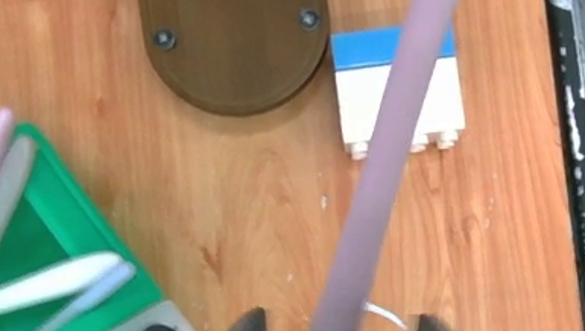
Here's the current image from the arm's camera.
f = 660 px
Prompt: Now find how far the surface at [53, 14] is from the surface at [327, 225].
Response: 20.3 cm.

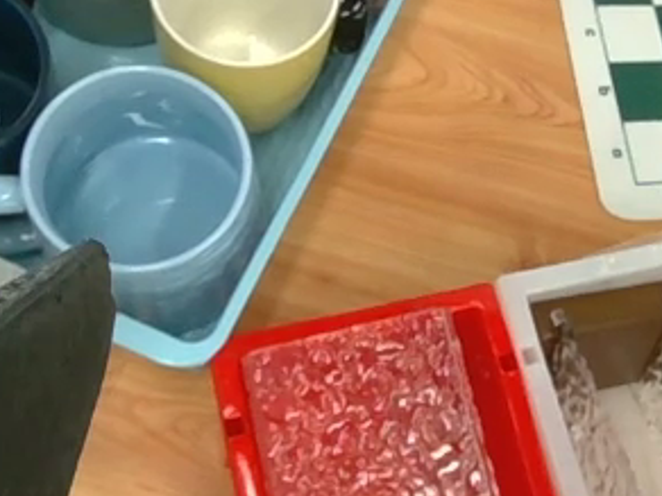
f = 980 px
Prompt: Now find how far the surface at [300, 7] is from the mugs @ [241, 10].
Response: 3.3 cm.

